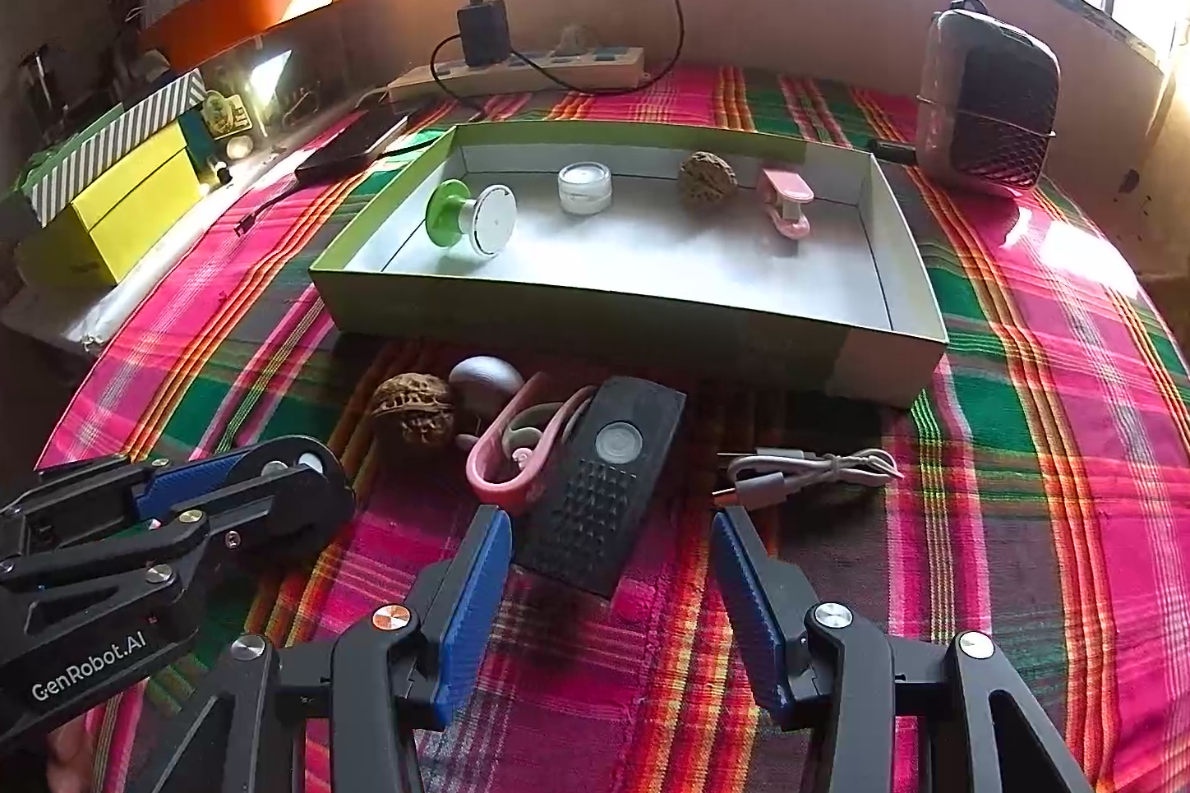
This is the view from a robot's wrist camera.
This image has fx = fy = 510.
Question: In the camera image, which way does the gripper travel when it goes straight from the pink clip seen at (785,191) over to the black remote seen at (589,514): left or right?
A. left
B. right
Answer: A

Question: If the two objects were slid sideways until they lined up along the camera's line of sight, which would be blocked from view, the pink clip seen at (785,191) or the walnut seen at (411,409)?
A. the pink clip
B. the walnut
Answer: A

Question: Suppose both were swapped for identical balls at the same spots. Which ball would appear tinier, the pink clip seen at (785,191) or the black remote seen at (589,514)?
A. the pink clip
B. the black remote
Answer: A

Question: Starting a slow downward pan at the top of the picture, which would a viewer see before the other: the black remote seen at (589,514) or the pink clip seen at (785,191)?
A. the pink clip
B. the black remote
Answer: A

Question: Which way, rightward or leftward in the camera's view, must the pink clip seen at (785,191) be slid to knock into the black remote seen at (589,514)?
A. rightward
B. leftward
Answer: B

